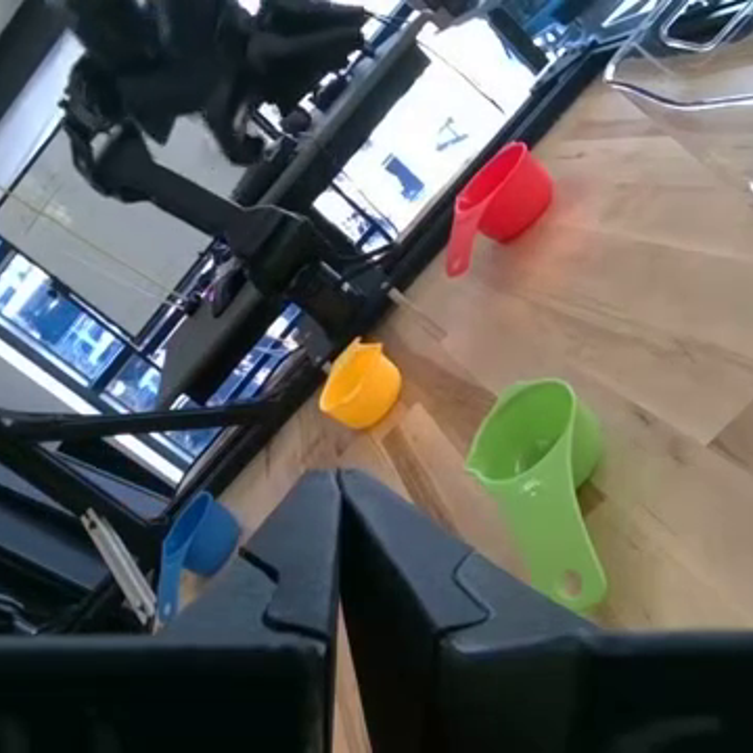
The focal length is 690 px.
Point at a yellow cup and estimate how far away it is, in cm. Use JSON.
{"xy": [362, 385], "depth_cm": 57.9}
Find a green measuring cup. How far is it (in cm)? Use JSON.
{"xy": [544, 415], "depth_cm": 36.5}
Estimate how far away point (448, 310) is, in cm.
61.7
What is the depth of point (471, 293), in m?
0.599
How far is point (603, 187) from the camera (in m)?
0.528
